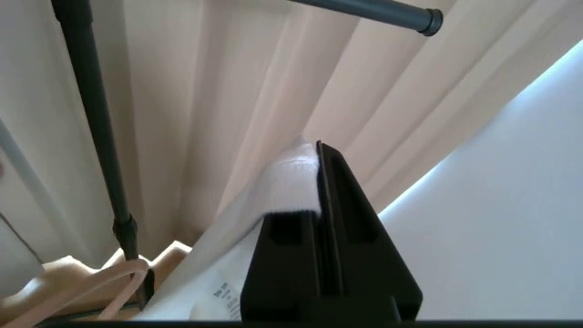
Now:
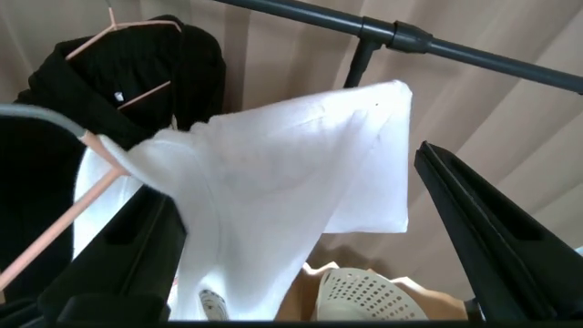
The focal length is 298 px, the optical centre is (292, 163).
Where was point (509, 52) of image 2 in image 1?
out of view
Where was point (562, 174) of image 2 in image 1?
[413, 110]
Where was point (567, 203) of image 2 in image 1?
[420, 135]
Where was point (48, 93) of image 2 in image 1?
out of view
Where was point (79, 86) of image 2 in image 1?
out of view
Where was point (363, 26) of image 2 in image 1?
out of view
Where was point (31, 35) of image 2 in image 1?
out of view
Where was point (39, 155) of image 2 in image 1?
out of view
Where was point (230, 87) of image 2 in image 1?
out of view
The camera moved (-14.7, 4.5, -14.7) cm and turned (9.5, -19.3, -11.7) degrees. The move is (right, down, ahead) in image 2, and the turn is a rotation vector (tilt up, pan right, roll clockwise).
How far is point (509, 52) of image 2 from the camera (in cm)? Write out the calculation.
In image 1: out of view, so can't triangulate
Depth: about 61.3 cm
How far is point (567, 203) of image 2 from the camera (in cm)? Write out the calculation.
In image 1: (420, 135)
Lens distortion: small
With the camera's turn undone = (420, 135) rotated by (-9.5, 19.3, 11.7) degrees = (565, 229)
Disparity in y = 229 - 203 = 26 px
Pixels from centre = 229 - 163 = 66 px
Depth = (focal length * move down - pixels from centre * move ahead) / disparity = (298 * 4.5 - 66 * (-14.7)) / 26 = (1341 - (-970.2)) / 26 = 2311.2 / 26 = 88.9 cm
